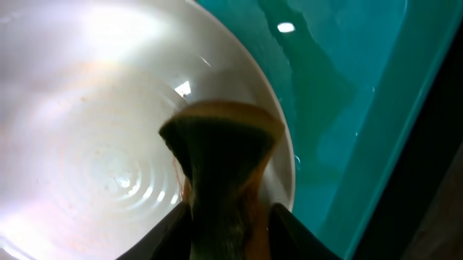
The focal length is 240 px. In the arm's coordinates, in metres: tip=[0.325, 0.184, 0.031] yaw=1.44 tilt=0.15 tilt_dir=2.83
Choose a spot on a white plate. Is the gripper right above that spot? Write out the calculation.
White plate: pixel (95, 130)
Where the gripper would land: (228, 215)
Offset right in the picture ≈ -0.069 m
Offset up in the picture ≈ 0.024 m
Picture right, in the arm's axes = (cos(yaw), sin(yaw)) = (cos(1.44), sin(1.44)) = (0.130, 0.991)
Picture up, in the arm's axes = (-sin(yaw), cos(yaw)) = (-0.991, 0.130)
Move = offset right × picture right + offset up × picture up = -0.069 × (0.130, 0.991) + 0.024 × (-0.991, 0.130) = (-0.033, -0.065) m
Target = tip + move = (0.325, 0.184) + (-0.033, -0.065) = (0.292, 0.119) m
Length of the move = √((-0.033)² + (-0.065)²) = 0.073 m
Lined up (within 0.02 m)? 0.073 ≥ 0.02, so no
